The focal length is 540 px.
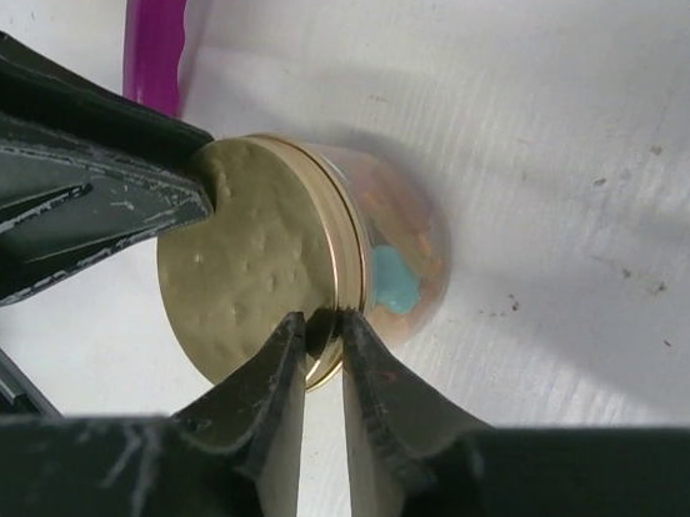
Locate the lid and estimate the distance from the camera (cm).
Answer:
(243,255), 16.2 cm

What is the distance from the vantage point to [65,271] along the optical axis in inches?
6.73

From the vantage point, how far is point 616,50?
15.8cm

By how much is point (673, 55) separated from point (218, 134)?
0.624ft

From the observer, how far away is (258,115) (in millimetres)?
246

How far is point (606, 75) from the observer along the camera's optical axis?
159 millimetres

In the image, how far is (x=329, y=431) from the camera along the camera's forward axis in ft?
0.77

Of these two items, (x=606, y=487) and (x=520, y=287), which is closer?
(x=606, y=487)

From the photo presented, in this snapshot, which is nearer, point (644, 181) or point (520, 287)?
point (644, 181)

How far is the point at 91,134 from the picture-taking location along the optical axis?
0.587ft

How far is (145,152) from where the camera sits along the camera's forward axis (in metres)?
0.18

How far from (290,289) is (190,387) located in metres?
0.17

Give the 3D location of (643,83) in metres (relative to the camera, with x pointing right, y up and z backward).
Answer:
(0.084, 0.050, -0.154)

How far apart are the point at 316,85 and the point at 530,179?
0.10 m

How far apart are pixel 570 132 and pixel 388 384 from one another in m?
0.11

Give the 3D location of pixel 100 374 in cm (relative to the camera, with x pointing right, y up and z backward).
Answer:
(-16.2, -7.6, -35.1)

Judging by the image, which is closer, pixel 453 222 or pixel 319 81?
pixel 453 222

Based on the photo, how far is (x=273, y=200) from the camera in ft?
0.50
